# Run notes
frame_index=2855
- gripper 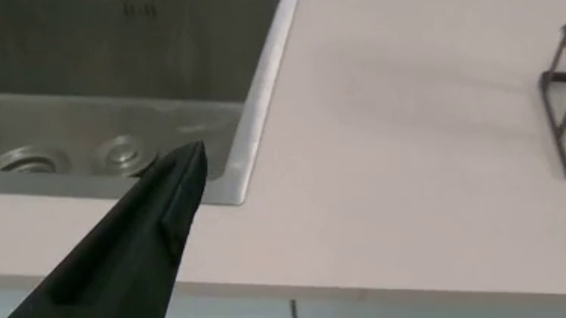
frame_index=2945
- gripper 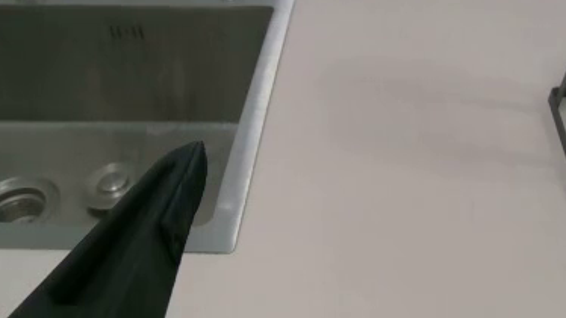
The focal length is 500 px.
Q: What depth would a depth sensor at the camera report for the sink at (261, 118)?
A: about 459 mm
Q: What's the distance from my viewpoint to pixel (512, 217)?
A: about 349 mm
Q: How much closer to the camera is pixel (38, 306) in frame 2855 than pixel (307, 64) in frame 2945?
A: 438 mm
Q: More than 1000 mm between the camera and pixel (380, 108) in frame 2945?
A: no
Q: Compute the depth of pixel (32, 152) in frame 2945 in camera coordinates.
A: about 709 mm
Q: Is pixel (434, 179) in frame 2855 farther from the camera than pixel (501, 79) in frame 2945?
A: no
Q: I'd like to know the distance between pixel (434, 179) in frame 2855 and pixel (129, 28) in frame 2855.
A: about 488 mm
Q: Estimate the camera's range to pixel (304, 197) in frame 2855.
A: about 384 mm
